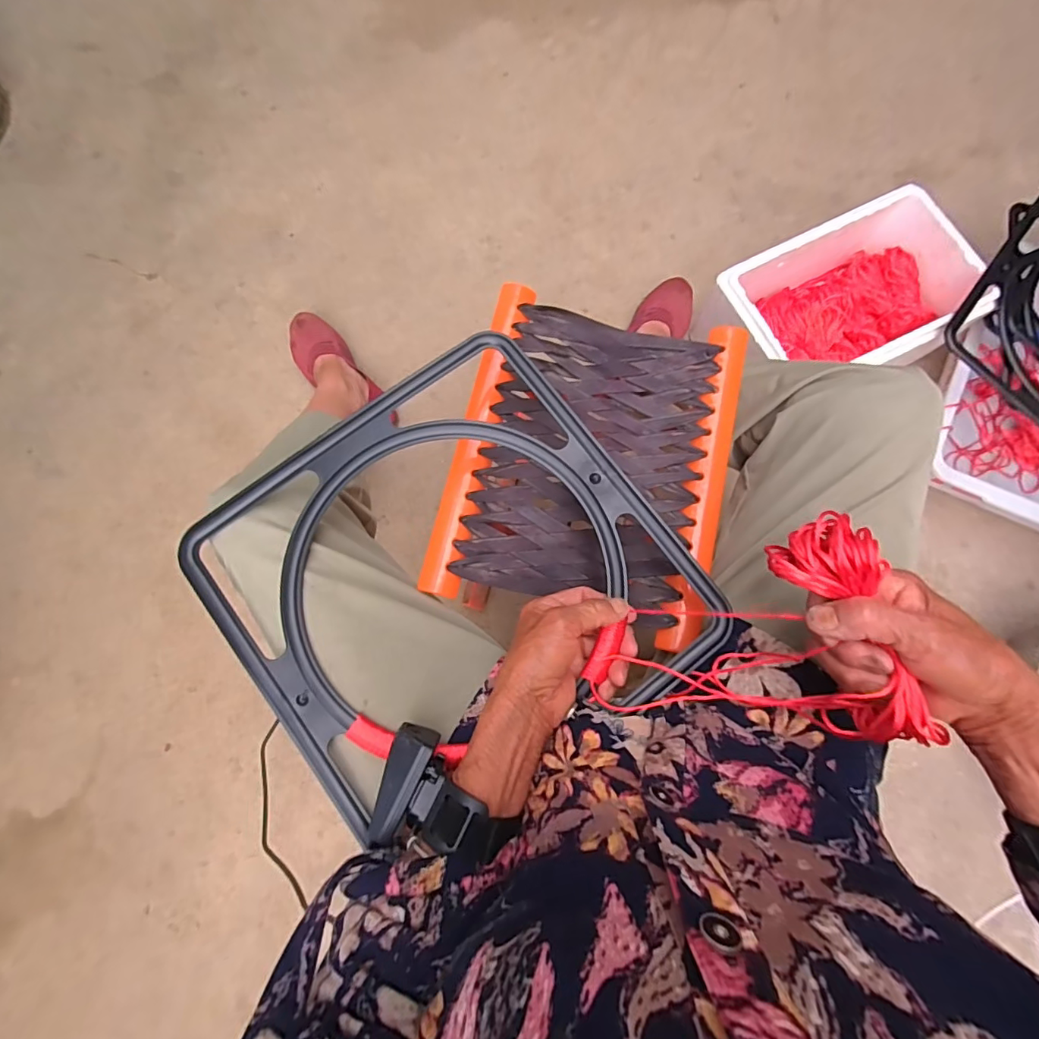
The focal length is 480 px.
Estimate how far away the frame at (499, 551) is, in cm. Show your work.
Edge pixels: (262, 694), (722, 352)
Real span ≈ 45.0 cm
Apparent span = √((722 - 262)² + (694 - 352)²) = 573 px
Depth = focal length × real span / apparent span = 480 × 45.0 / 573 = 37.7 cm
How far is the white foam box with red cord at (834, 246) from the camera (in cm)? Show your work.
Edge pixels: (755, 344), (971, 245)
Real span ≈ 36.3 cm
Apparent span = √((971 - 755)² + (344 - 245)²) = 238 px
Depth = focal length × real span / apparent span = 480 × 36.3 / 238 = 73.2 cm
